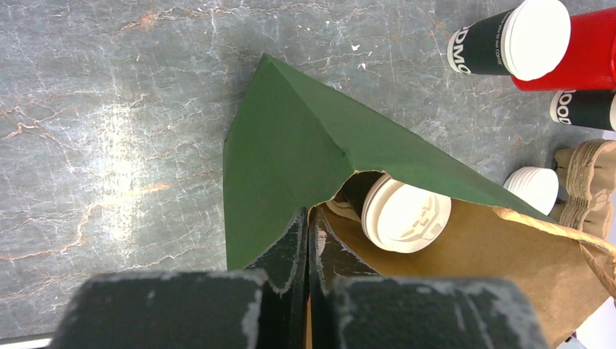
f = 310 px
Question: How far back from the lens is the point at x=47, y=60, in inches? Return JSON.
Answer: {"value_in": 11.1}

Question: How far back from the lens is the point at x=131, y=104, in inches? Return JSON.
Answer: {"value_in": 12.4}

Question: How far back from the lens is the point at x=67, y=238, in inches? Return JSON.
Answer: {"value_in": 12.6}

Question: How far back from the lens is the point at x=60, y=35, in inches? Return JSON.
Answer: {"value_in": 11.1}

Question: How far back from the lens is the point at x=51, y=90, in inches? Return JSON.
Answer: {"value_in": 11.4}

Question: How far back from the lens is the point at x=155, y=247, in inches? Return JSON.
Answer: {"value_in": 14.0}

